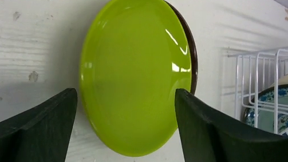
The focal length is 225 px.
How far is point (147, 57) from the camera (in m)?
0.228
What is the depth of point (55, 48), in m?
0.177
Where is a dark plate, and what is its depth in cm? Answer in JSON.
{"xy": [193, 65], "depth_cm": 26.1}
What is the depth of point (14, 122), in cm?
8.8
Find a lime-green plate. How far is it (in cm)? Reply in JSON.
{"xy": [132, 71], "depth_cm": 21.8}
